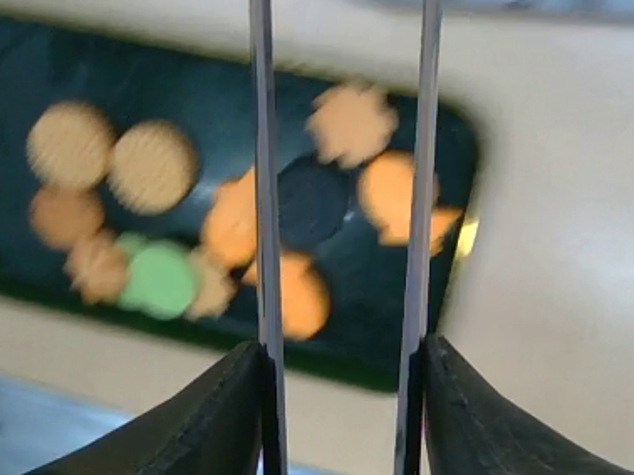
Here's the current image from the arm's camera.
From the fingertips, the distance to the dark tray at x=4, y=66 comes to 13.3 inches.
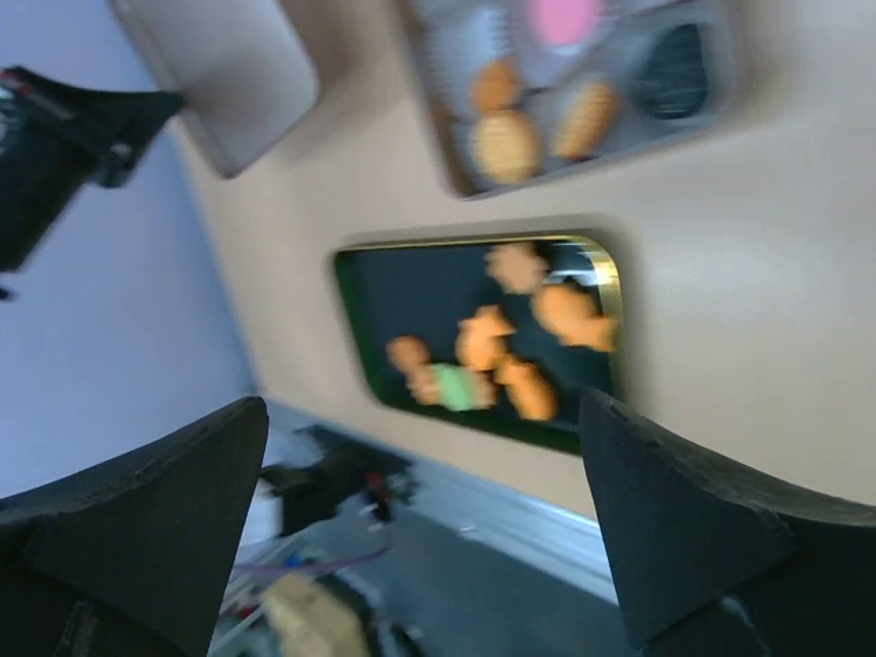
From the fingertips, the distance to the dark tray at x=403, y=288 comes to 15.0 inches.
